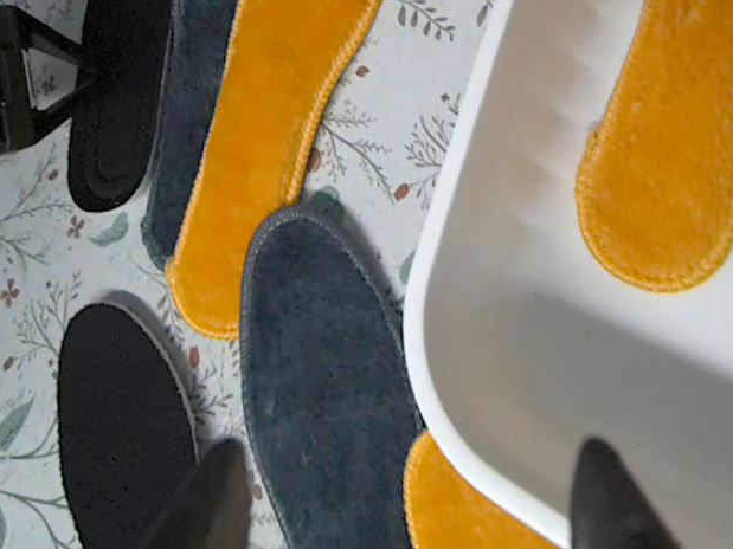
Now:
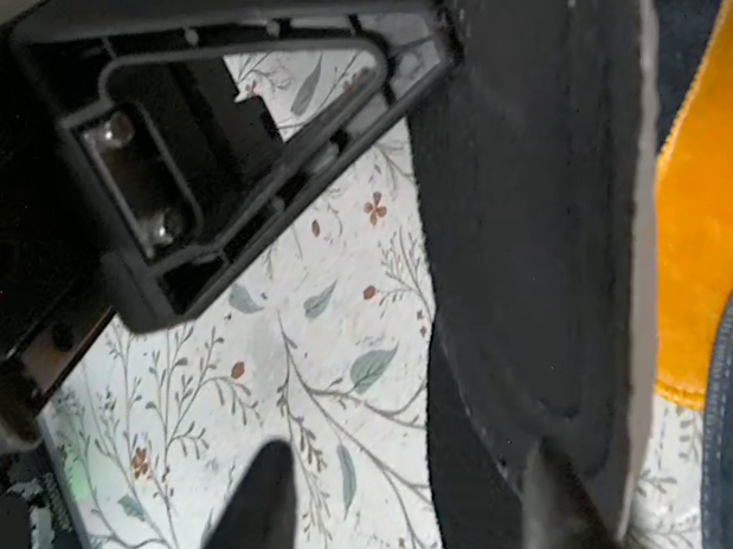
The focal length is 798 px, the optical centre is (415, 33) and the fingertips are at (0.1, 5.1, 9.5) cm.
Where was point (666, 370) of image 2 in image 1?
[216, 320]
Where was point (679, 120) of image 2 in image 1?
[205, 150]
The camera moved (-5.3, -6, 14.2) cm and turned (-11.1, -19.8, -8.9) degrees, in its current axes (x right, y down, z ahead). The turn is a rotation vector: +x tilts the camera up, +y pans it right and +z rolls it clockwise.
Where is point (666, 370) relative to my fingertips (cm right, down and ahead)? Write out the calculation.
Same point in image 1: (216, 320)
Lens distortion: small
With the camera's turn undone = (216, 320) rotated by (11.1, 19.8, 8.9) degrees = (471, 138)
Shift in y = 138 - 370 = -232 px
Pixels from centre = 138 - 33 = 105 px
Depth = (focal length × move down - pixels from centre × move ahead) / shift = (798 × (-6) - 105 × 14.2) / (-232) = (-4788 - 1491) / (-232) = -6279 / (-232) = 27.1 cm
Right of the camera ≈ 8.5 cm
Down from the camera ≈ 10.7 cm
Offset = (right, down, depth) - fingertips = (8.5, 10.7, 27.1) - (0.1, 5.1, 9.5) = (8.4, 5.6, 17.6) cm
Between the fingers? no
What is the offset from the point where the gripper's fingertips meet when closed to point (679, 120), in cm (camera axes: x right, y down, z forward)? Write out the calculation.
Same point in image 1: (205, 150)
Lens distortion: small
With the camera's turn undone = (205, 150) rotated by (11.1, 19.8, 8.9) degrees = (483, -19)
Shift in x = 483 - 679 = -196 px
Pixels from centre = 483 - 415 = 68 px
Depth = (focal length × move right - pixels from centre × move ahead) / shift = (798 × (-5.3) - 68 × 14.2) / (-196) = (-4229.4 - 965.6) / (-196) = -5195 / (-196) = 26.5 cm
Right of the camera ≈ 8.8 cm
Down from the camera ≈ 2.7 cm
Offset = (right, down, depth) - fingertips = (8.8, 2.7, 26.5) - (0.1, 5.1, 9.5) = (8.7, -2.4, 17.0) cm
Between the fingers? no
